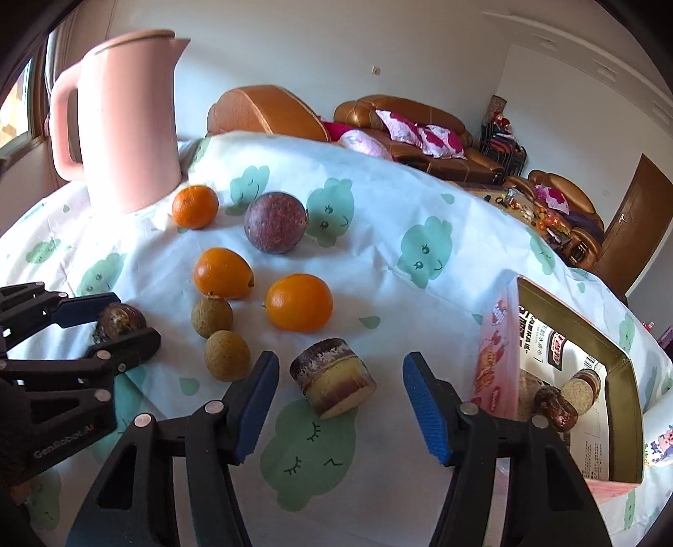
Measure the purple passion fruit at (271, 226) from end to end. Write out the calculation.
True size ≈ 4.8 cm
Edges: (255, 247), (295, 197)
Size in pixels = sqrt((295 - 255)^2 + (247 - 197)^2) = 64 px
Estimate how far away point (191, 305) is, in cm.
15.3
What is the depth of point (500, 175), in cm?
267.5
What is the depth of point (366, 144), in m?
1.10
